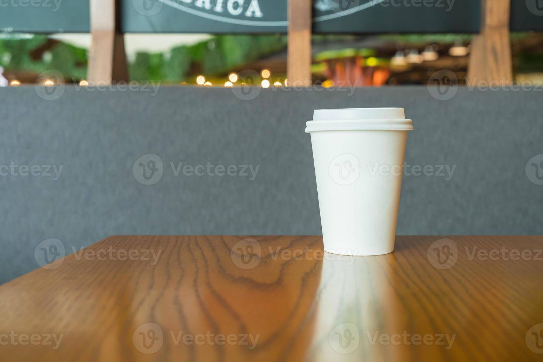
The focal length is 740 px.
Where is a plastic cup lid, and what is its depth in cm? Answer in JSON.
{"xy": [359, 120], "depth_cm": 60.9}
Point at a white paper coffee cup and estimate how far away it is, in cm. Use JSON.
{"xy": [358, 176], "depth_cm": 61.5}
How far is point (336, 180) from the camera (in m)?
0.622
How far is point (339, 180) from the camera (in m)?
0.621
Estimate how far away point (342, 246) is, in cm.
62.5
